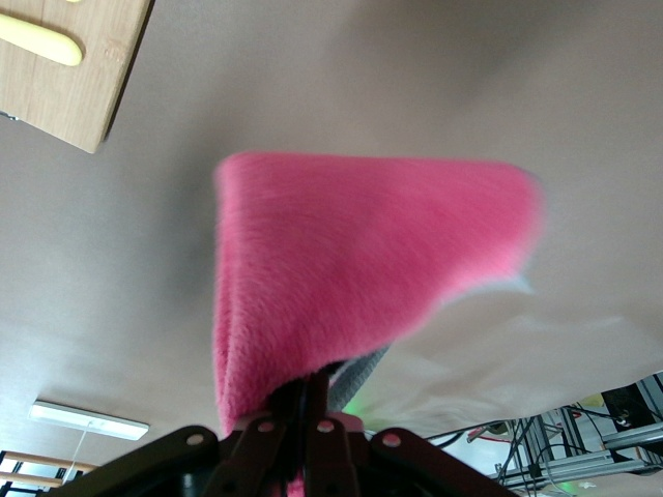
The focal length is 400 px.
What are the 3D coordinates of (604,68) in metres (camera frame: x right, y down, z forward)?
(0.207, -0.139, 0.304)

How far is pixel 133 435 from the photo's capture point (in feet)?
3.150

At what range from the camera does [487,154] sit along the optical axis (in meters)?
0.363

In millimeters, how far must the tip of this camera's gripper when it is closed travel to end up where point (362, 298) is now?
46

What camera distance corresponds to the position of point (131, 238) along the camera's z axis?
0.457m

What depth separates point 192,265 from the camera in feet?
1.603

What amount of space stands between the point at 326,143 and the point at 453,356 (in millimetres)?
430

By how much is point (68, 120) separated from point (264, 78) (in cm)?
17.0

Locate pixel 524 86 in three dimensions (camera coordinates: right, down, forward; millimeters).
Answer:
(151, -130, 315)

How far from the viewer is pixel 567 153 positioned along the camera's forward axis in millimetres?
359

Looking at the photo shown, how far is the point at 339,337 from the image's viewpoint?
163 mm

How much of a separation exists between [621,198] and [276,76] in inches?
13.81

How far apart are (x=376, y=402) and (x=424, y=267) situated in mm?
669

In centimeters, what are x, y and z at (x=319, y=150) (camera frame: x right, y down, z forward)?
(-1.3, -9.1, 36.6)

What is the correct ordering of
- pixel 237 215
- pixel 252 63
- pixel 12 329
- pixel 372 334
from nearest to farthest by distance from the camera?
pixel 372 334
pixel 237 215
pixel 252 63
pixel 12 329

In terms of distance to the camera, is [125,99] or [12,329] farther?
[12,329]

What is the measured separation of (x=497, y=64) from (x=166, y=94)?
266 mm

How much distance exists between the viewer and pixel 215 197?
1.339 ft

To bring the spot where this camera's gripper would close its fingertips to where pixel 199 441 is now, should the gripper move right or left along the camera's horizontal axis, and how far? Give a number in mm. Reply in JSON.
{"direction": "left", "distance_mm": 26}

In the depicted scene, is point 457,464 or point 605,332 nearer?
point 457,464

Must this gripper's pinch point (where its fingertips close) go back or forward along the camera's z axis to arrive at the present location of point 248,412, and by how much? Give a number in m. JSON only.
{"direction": "back", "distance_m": 0.025}

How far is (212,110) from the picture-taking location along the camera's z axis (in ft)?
1.112

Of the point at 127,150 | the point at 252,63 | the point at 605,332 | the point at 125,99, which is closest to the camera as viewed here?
the point at 252,63

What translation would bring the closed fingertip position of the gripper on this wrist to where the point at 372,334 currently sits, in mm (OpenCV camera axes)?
(27, -25, 2)

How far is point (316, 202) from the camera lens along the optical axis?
0.189 meters

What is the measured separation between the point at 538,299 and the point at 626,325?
0.157m
